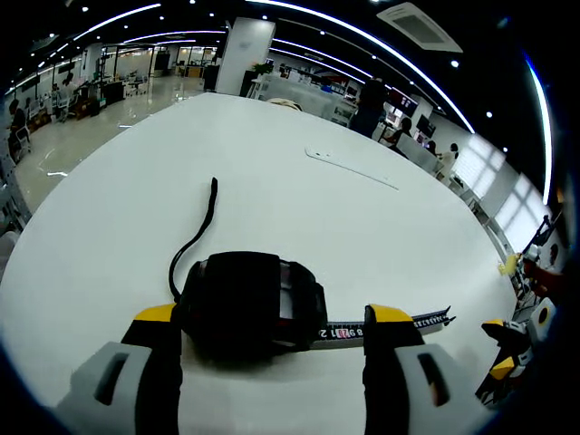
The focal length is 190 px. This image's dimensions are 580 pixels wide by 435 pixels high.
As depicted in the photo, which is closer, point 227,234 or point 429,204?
point 227,234

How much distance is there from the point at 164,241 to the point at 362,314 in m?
0.216

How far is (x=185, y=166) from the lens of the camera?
26.1 cm

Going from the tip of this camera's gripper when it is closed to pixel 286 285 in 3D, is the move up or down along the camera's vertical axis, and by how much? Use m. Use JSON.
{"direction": "up", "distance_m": 0.028}

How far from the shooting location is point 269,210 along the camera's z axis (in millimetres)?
244

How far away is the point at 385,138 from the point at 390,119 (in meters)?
0.404

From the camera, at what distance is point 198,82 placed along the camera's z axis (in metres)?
3.997

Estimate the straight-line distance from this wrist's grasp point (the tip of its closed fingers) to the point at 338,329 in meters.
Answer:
0.069

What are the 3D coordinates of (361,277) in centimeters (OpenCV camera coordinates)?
(9.4, 6.8, 20.7)

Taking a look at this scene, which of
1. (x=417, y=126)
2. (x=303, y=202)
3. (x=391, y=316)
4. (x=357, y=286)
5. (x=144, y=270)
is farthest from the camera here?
(x=417, y=126)

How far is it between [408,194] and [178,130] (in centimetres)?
64.5

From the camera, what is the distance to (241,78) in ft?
12.457

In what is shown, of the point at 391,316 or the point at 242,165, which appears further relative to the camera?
the point at 242,165

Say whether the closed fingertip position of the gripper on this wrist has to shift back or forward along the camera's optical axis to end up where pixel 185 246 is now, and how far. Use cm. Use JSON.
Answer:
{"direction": "forward", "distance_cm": 4.3}

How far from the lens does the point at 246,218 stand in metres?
0.221

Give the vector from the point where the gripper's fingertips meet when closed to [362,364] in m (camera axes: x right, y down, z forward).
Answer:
(0.071, 0.076, 0.014)

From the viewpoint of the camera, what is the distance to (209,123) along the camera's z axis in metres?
0.418

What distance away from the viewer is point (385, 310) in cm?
8.3

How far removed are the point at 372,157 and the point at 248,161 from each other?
515 millimetres

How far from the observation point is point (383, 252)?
0.831 ft

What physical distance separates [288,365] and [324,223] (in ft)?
0.609

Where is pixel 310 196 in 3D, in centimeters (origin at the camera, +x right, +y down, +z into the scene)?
(4.4, -3.9, 29.7)

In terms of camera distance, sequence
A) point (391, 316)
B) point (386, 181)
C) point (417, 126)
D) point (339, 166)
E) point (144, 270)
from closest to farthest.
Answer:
point (391, 316), point (144, 270), point (339, 166), point (386, 181), point (417, 126)

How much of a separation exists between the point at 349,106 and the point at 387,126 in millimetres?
926

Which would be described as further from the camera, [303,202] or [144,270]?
[303,202]

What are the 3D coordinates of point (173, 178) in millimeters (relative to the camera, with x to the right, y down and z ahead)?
(-152, -59, 234)

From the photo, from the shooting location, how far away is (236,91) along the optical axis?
4.022m
